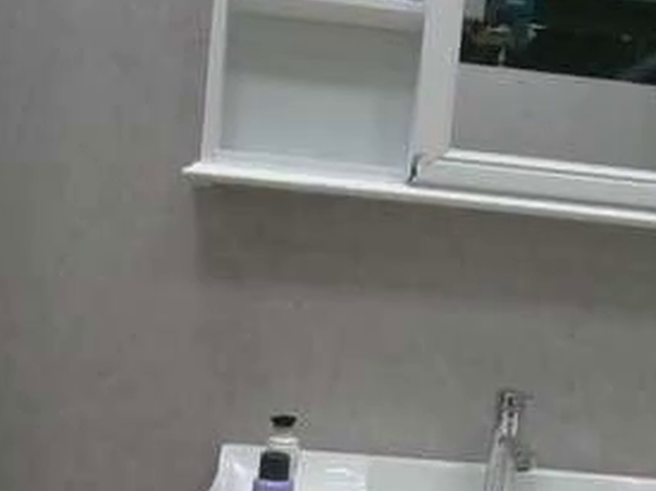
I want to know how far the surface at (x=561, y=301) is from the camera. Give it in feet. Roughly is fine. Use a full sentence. As far as I can tell, the surface at (x=561, y=301) is 4 feet from the camera.
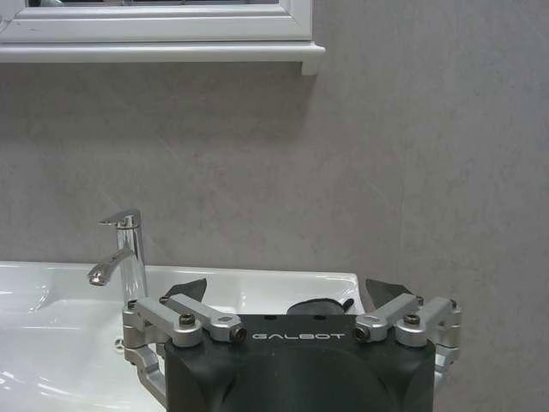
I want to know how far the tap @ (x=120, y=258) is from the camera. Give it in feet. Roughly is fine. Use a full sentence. As far as I can tell, the tap @ (x=120, y=258) is 2 feet from the camera.
